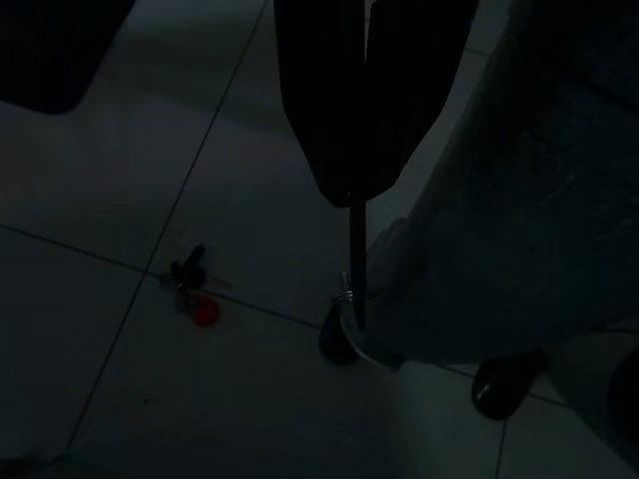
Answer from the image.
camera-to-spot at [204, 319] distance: 55.2 centimetres.
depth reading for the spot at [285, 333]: 57.0 centimetres.
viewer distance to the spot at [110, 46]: 72.8 centimetres.
